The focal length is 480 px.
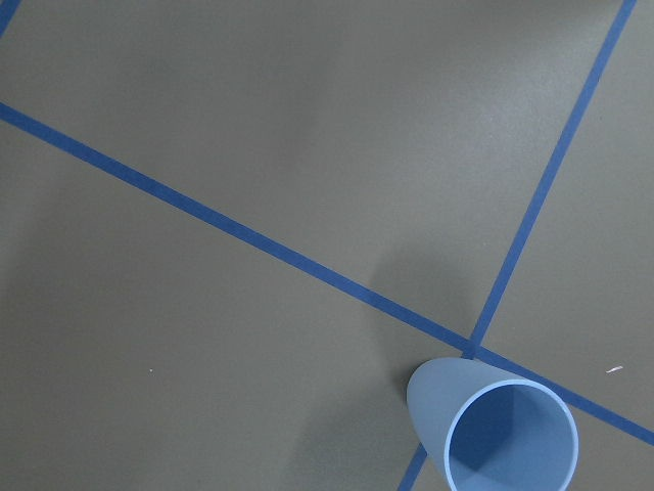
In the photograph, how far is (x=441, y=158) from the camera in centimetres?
36.1

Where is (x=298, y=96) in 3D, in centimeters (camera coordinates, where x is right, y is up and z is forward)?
(-2.1, 11.0, 34.5)

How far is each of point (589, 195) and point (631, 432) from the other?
197 mm

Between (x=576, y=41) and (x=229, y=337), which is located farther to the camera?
(x=576, y=41)

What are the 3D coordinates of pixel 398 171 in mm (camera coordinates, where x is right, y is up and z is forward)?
(53, 58, 356)

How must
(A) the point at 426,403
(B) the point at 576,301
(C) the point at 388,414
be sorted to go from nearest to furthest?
(A) the point at 426,403 → (C) the point at 388,414 → (B) the point at 576,301

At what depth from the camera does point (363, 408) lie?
0.354 m

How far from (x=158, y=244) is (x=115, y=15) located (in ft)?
0.524

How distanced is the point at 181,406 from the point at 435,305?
199 millimetres

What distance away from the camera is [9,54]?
315 millimetres

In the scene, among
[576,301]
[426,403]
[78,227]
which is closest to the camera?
[426,403]

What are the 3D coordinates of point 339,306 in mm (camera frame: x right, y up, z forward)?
(9, -43, 351)

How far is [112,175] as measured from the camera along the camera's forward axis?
0.326 metres

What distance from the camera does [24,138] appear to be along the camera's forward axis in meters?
0.317

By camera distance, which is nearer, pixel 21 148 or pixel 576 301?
pixel 21 148

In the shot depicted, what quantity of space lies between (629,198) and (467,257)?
0.486 feet

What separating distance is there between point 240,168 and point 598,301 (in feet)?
0.986

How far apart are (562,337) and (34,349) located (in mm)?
389

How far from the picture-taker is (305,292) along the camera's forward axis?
0.346 m

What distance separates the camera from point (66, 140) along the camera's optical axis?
321mm

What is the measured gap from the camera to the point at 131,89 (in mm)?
327

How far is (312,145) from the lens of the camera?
0.346 m
